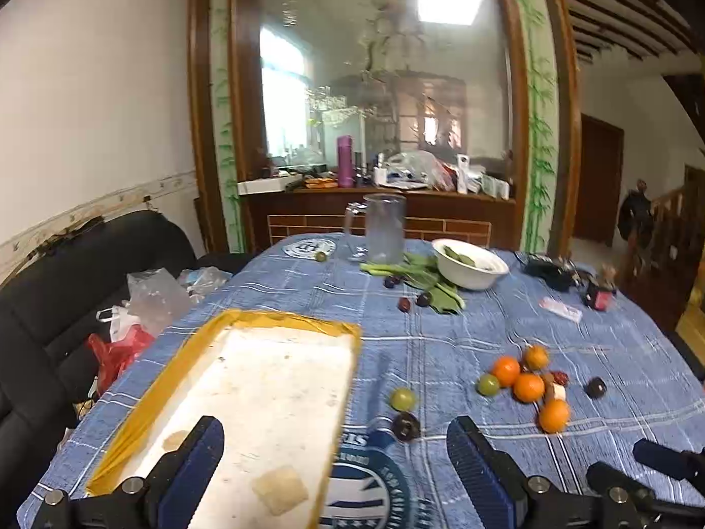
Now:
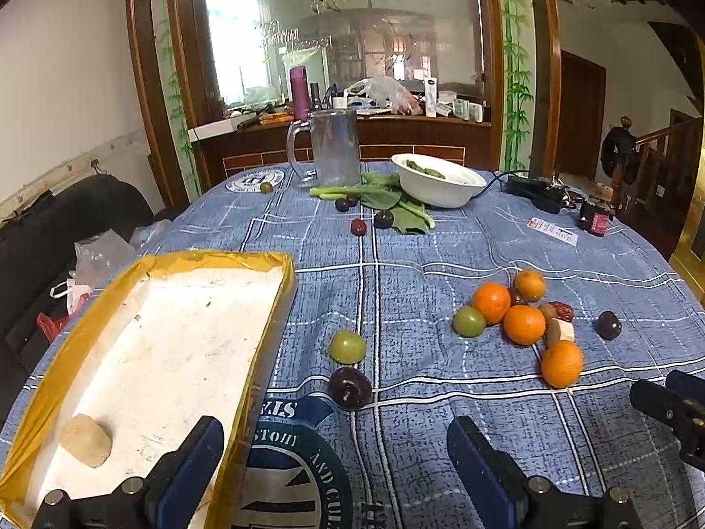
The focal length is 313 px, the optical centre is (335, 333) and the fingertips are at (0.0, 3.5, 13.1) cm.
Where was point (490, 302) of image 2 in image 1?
[504, 371]
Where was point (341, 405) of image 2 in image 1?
[399, 438]
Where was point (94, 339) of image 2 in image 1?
[185, 372]
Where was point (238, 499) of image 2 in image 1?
[325, 500]
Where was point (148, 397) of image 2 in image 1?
[240, 424]
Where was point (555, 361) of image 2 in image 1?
[549, 413]
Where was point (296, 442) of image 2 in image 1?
[368, 462]
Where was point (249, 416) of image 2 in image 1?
[334, 444]
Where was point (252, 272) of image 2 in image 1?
[324, 336]
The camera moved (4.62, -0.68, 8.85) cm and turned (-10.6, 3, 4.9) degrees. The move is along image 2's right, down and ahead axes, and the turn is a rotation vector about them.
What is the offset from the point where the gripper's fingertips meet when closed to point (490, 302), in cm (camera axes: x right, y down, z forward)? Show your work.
In image 1: (504, 371)
Lens distortion: too large to triangulate
Depth by eye: about 23.2 cm
Right of the camera: about 12.6 cm
Down from the camera: about -2.5 cm
Offset = (right, down, depth) - fingertips = (12.6, -2.5, 23.2) - (0.0, 3.5, 13.1) = (12.6, -6.0, 10.1) cm
Between the fingers? no
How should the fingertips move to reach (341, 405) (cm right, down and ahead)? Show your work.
In image 1: (399, 438)
Lens distortion: too large to triangulate
Depth by eye: about 19.4 cm
Right of the camera = (x - centre x) * depth / focal length = (341 - 335) * 19.4 / 313 = 0.4 cm
Down from the camera = (y - centre y) * depth / focal length = (405 - 333) * 19.4 / 313 = 4.5 cm
Offset = (right, down, depth) - fingertips = (0.4, 4.5, 19.4) - (0.0, 3.5, 13.1) = (0.4, 1.0, 6.3) cm
Between the fingers? no
